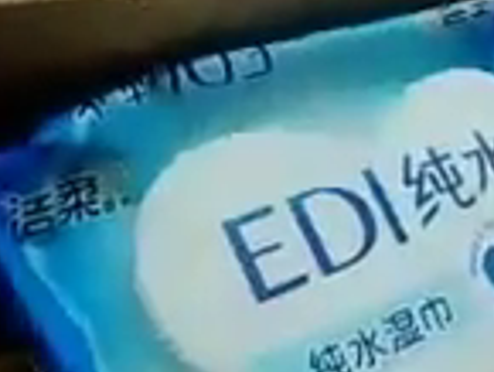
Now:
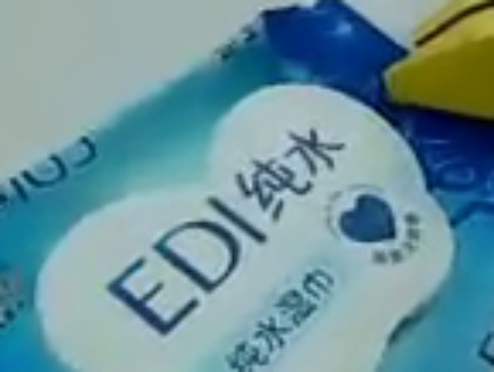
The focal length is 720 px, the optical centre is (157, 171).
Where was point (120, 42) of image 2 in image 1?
out of view
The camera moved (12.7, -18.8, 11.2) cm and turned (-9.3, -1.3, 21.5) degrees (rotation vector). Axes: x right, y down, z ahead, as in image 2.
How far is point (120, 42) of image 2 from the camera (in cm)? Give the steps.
In image 1: out of view, so can't triangulate
Depth ≈ 25.1 cm
